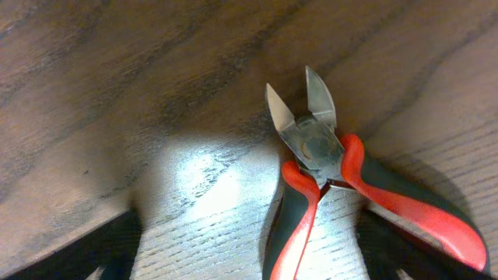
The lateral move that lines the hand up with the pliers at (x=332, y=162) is 1 inch right.
